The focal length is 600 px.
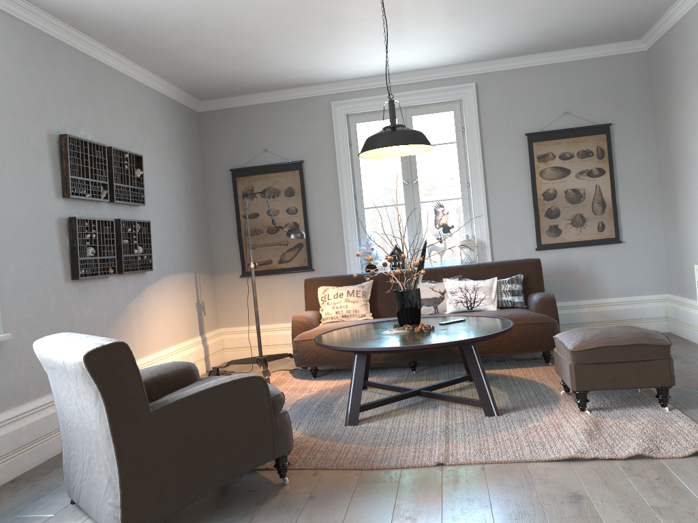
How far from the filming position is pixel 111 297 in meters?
4.42

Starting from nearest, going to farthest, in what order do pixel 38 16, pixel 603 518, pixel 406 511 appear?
pixel 603 518 < pixel 406 511 < pixel 38 16

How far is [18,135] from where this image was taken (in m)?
3.60

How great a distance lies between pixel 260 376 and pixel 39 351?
98 cm

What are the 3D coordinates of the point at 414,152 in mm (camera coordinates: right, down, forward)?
(448, -721, 4160)

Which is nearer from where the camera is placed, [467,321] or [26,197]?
[26,197]

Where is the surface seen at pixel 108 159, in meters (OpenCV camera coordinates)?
(-1.78, -0.73, 4.48)

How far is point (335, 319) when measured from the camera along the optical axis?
5.31m

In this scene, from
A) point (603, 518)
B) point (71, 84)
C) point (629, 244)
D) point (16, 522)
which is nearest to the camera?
point (603, 518)

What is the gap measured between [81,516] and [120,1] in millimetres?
2979

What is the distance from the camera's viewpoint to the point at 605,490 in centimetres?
241

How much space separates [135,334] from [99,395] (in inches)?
101

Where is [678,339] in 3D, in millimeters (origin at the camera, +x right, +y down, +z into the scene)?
(2878, 716, 5279)

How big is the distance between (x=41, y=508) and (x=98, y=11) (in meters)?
2.97

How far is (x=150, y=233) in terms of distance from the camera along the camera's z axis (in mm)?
4947

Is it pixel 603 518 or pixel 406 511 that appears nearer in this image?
pixel 603 518

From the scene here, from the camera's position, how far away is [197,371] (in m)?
3.17

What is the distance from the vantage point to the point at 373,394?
4271mm

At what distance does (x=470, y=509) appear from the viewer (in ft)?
7.73

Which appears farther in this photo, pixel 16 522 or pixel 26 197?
pixel 26 197

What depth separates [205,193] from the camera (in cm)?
638

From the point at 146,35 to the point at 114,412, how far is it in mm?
3099

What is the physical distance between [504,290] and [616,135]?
77.9 inches
